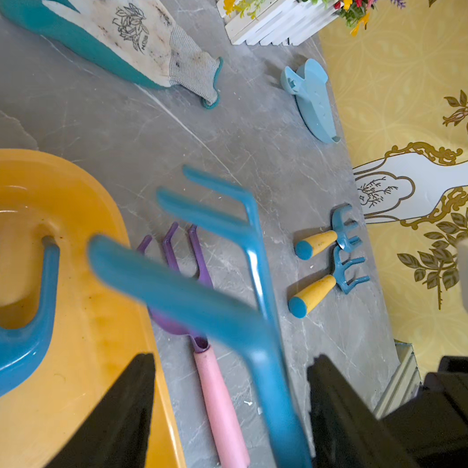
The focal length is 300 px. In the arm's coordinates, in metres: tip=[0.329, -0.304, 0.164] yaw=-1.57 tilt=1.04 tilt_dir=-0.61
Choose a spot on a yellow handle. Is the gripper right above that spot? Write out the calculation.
Yellow handle: at (308, 298)
Where the gripper would land: (67, 337)
Offset right in the picture ≈ 0.271 m
Offset up in the picture ≈ 0.027 m
Picture right, in the arm's axes = (cos(yaw), sin(yaw)) = (cos(-1.57), sin(-1.57)) = (0.001, -1.000)
Picture up, in the arm's axes = (-sin(yaw), cos(yaw)) = (1.000, 0.001)
Move = offset right × picture right + offset up × picture up = 0.271 × (0.001, -1.000) + 0.027 × (1.000, 0.001) = (0.027, -0.271) m
New position = tip + move = (0.329, -0.304) + (0.027, -0.271) = (0.356, -0.575) m
Length of the move = √(0.027² + (-0.271)²) = 0.272 m
Lined up (within 0.02 m)? 0.272 ≥ 0.02, so no
